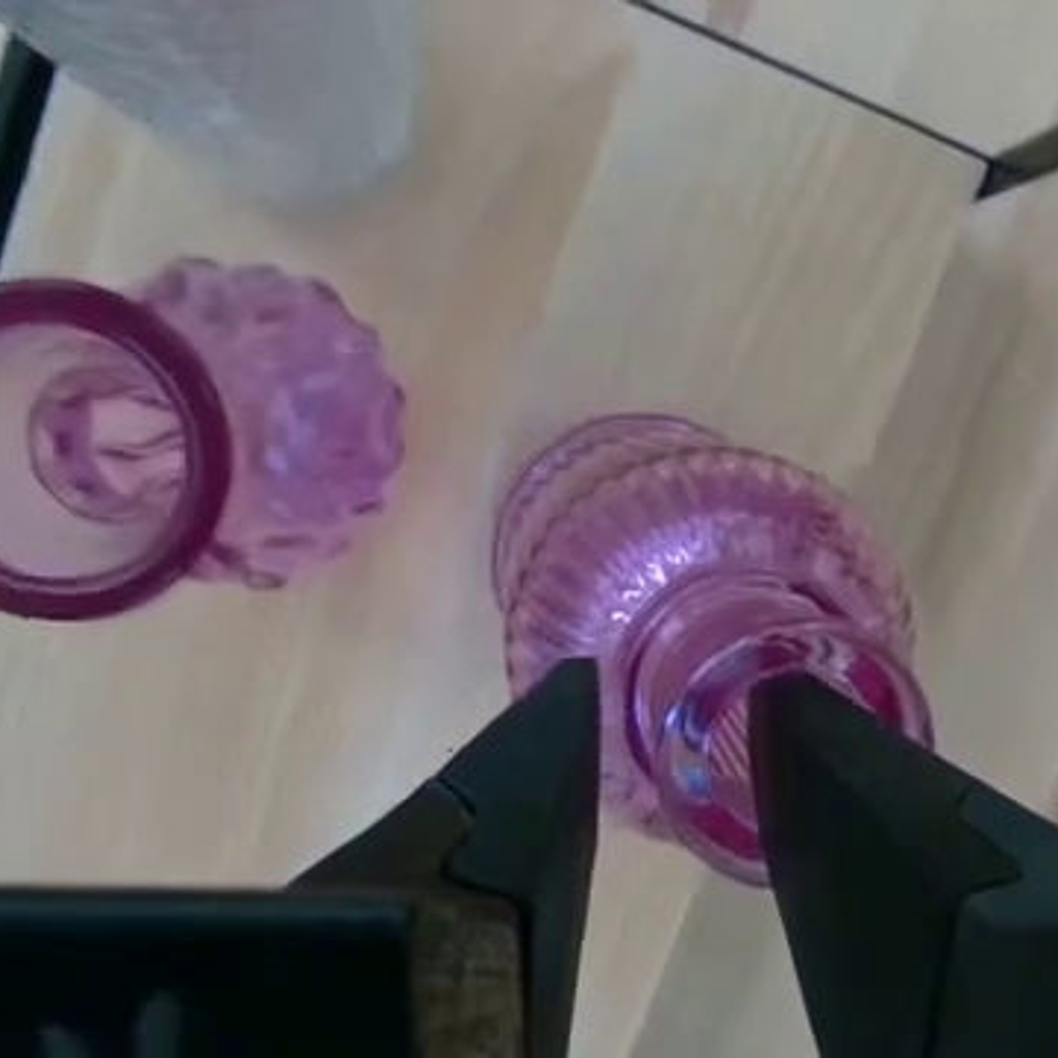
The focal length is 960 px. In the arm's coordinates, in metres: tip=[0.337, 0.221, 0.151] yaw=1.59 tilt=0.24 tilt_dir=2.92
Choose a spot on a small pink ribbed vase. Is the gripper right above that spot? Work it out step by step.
Small pink ribbed vase: pixel (689, 568)
Going straight down, the gripper lands at: (687, 703)
Offset right in the image ≈ 0.001 m
Offset up in the image ≈ 0.014 m
Image right, in the arm's axes = (cos(yaw), sin(yaw)) = (cos(1.59), sin(1.59)) = (-0.019, 1.000)
Image up, in the arm's axes = (-sin(yaw), cos(yaw)) = (-1.000, -0.019)
Move = offset right * image right + offset up * image up = 0.001 * (-0.019, 1.000) + 0.014 * (-1.000, -0.019) = (-0.014, 0.001) m
New position = tip + move = (0.337, 0.221) + (-0.014, 0.001) = (0.323, 0.222) m
Length of the move = sqrt((-0.014)^2 + 0.001^2) = 0.014 m
Lined up (within 0.02 m)? 0.014 < 0.02, so yes
